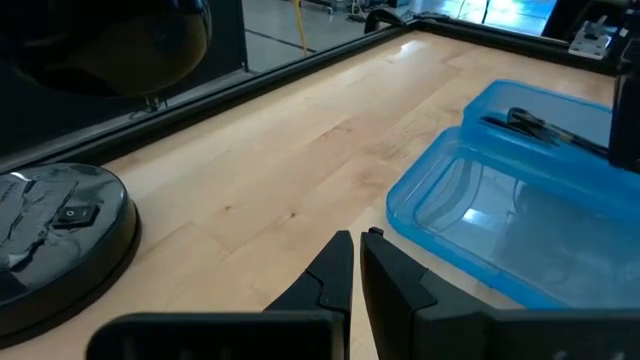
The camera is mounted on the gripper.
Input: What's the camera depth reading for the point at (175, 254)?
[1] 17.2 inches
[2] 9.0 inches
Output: [2]
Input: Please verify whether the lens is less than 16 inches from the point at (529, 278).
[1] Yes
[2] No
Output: [1]
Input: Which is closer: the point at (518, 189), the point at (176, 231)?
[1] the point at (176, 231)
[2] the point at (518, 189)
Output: [1]
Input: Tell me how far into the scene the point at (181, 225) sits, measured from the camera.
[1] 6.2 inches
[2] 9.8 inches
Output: [2]
